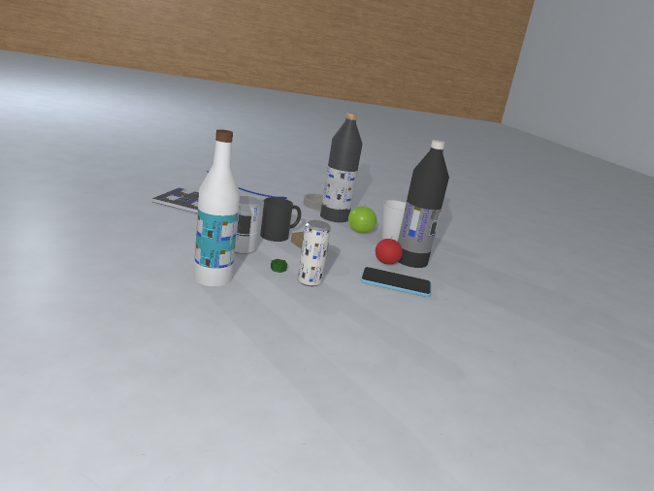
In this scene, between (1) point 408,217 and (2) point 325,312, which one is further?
(1) point 408,217

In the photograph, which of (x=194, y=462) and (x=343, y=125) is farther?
(x=343, y=125)

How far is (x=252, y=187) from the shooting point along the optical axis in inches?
64.86

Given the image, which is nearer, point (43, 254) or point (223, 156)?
point (223, 156)

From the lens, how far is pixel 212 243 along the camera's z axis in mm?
964

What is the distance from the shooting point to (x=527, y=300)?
116.1 centimetres

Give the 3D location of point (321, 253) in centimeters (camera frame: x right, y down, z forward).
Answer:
(-1.1, 1.7, 103.3)

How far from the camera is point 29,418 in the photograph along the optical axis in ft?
2.070

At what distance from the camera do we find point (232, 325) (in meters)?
0.882

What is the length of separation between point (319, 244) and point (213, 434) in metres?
0.464

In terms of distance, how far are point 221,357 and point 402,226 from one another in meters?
0.607

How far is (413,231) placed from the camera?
3.958ft

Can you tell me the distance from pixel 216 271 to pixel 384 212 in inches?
21.63

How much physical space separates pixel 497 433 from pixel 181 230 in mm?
848

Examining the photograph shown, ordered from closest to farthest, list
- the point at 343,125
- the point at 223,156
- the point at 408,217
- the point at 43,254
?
the point at 223,156
the point at 43,254
the point at 408,217
the point at 343,125

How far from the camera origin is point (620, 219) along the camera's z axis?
80.30 inches

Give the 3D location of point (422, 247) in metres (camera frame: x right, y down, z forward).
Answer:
(0.236, 0.006, 1.220)

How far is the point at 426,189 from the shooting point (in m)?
1.164

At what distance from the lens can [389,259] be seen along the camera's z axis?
1.202 metres

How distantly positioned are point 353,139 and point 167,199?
1.766 feet

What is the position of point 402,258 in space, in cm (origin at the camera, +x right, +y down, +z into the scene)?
(18.9, 3.2, 124.3)

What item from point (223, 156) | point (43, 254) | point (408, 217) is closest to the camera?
point (223, 156)

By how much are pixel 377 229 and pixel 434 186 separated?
0.330 m
